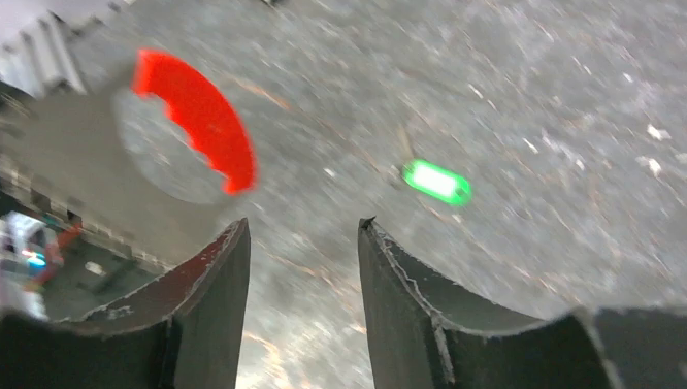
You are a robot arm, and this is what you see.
how far the point at [488, 94] from the point at [296, 285]
I need it in millimeters. Return JSON.
Answer: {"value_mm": 207}
What's the distance from my viewpoint to the point at [571, 238] (millimeters)? Return JSON.
Answer: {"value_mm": 300}
Is the separation between the point at [656, 47] and the camera under 200 mm? Return JSON.
Answer: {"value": false}
Estimate how far from the lens the point at [45, 33] is. I need it in millimeters. Return JSON.
Answer: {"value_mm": 540}
Need depth of the point at [627, 157] from the camera. I need it in millimeters. Return JSON.
Answer: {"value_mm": 309}
What depth does the camera see the point at [243, 95] at (millimeters)? Return JSON.
Answer: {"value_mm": 415}
depth from camera for the point at [488, 94]
I need it in millimeters. Return JSON.
Answer: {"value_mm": 352}
